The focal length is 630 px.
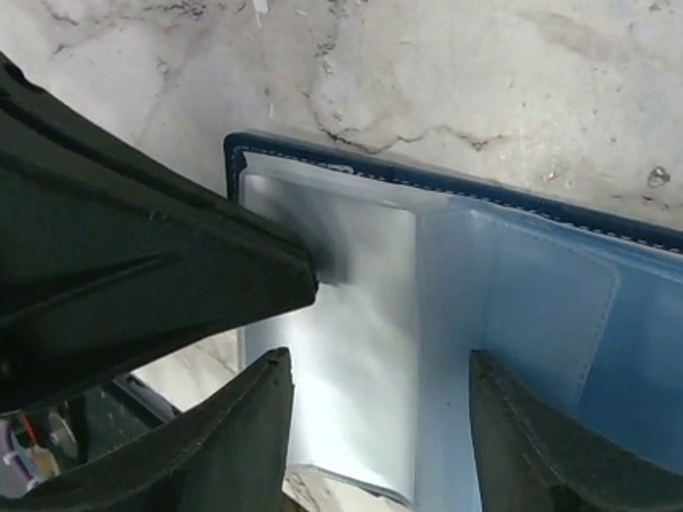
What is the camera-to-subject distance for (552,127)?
0.409 feet

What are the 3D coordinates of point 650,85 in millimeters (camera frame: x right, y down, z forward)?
(55, -31, 109)

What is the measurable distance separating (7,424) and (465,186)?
0.463 meters

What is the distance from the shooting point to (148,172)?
15.1 cm

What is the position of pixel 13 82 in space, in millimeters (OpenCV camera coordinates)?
(-70, -37, 144)

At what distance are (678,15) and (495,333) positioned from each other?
0.075 m

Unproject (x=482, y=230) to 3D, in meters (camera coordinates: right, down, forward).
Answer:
(0.032, -0.006, 0.139)

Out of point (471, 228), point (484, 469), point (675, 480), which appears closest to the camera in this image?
point (675, 480)

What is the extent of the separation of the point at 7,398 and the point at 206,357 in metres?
0.106

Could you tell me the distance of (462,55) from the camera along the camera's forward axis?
0.134 m

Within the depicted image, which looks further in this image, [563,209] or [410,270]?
[410,270]

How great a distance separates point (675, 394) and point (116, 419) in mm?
299

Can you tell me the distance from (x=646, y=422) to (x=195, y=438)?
0.289 ft

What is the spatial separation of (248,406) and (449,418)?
71mm

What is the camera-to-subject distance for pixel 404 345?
0.166 m

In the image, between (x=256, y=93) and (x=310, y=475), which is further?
(x=310, y=475)

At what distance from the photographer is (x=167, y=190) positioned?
0.153 metres

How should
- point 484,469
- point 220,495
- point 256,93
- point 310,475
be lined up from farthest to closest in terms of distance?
point 310,475, point 256,93, point 484,469, point 220,495

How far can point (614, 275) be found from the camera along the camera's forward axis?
0.119 m

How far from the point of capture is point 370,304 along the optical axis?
0.557ft

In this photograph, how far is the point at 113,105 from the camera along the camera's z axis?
0.238 m

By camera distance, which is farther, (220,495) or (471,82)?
(471,82)

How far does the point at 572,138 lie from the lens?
0.401 ft
